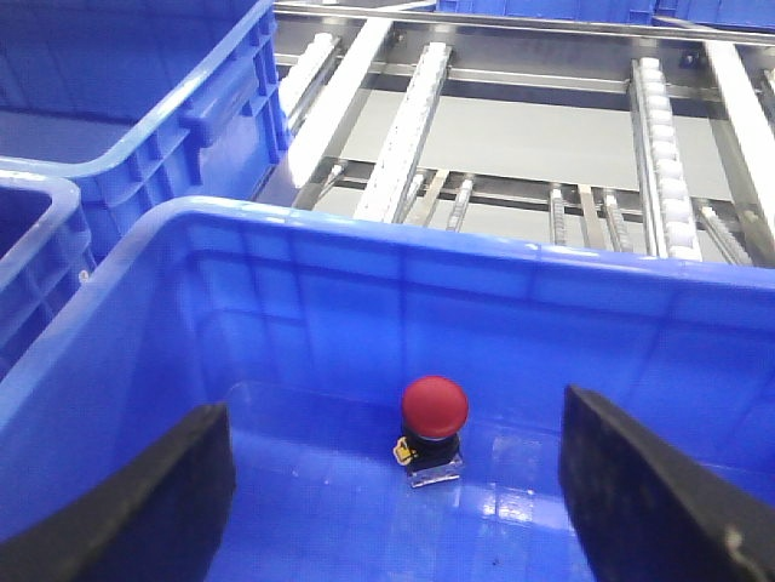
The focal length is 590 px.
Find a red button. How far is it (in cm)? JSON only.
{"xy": [434, 405], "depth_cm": 33.1}
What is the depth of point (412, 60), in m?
0.935
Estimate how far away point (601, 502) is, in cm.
9.9
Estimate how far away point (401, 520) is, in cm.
36.2
